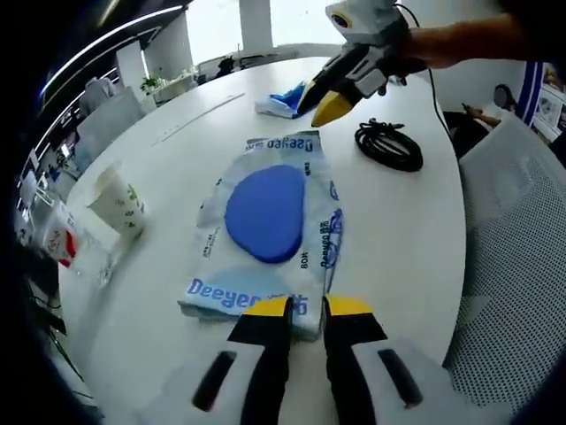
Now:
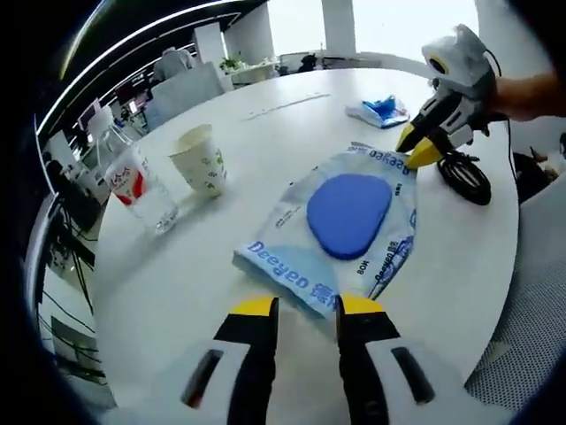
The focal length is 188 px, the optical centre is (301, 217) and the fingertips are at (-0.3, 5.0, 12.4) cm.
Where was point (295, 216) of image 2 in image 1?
[218, 238]
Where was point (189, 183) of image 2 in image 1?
[113, 228]
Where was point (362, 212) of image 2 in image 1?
[281, 206]
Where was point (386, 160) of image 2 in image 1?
[285, 145]
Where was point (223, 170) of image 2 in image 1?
[139, 205]
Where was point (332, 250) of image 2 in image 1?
[266, 256]
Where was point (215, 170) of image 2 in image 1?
[130, 208]
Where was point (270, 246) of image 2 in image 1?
[208, 279]
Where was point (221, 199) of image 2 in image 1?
[145, 233]
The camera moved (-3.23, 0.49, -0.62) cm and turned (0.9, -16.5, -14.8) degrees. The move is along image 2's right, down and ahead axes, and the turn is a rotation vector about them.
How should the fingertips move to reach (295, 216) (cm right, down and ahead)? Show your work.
In image 1: (218, 238)
Lens distortion: too large to triangulate
Depth ≈ 19.1 cm
Right of the camera = (x − centre x) × depth ÷ focal length = (295 − 301) × 19.1 ÷ 188 = -0.6 cm
Down from the camera = (y − centre y) × depth ÷ focal length = (216 − 217) × 19.1 ÷ 188 = -0.1 cm
From the fingertips = (right, down, depth) − fingertips = (-0.6, -0.1, 19.1) − (-0.3, 5.0, 12.4) = (-0.3, -5.1, 6.7) cm
Would the fingertips close on that exact spot? no
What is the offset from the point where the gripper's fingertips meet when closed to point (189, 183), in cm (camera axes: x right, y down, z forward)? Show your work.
In image 1: (113, 228)
Lens distortion: too large to triangulate
Depth ≈ 19.7 cm
Right of the camera ≈ -13.6 cm
Down from the camera ≈ -4.2 cm
From the fingertips = (right, down, depth) − fingertips = (-13.6, -4.2, 19.7) − (-0.3, 5.0, 12.4) = (-13.3, -9.2, 7.3) cm
Would the fingertips close on that exact spot? no
